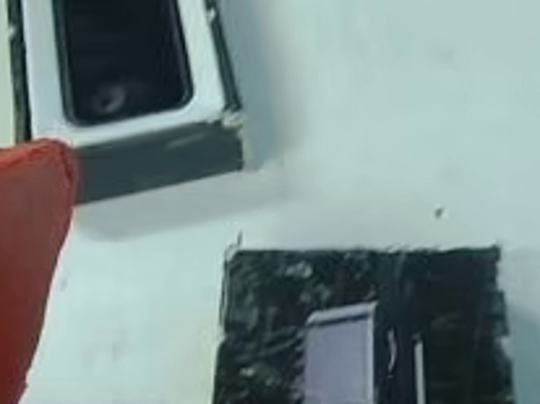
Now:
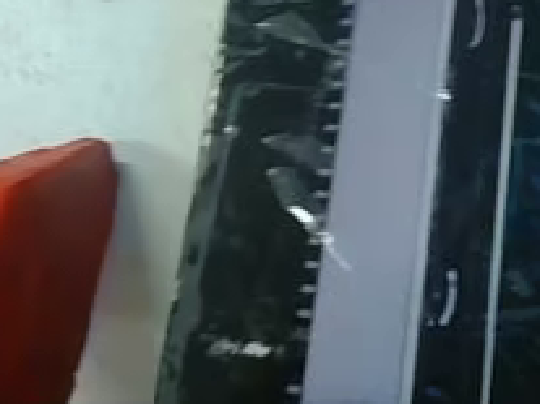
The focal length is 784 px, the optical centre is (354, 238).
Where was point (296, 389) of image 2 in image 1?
out of view
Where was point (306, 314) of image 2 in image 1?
out of view
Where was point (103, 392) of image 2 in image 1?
out of view
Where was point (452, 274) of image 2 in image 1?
out of view
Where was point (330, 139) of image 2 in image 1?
out of view
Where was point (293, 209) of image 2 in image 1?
out of view
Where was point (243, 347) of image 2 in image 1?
out of view
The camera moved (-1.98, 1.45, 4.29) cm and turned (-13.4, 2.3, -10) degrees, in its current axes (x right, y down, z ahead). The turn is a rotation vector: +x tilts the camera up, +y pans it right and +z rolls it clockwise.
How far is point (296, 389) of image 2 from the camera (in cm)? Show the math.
In image 1: out of view, so can't triangulate
Estimated depth ≈ 9.7 cm
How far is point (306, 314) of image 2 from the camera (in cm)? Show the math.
In image 1: out of view, so can't triangulate
Estimated depth ≈ 10.0 cm
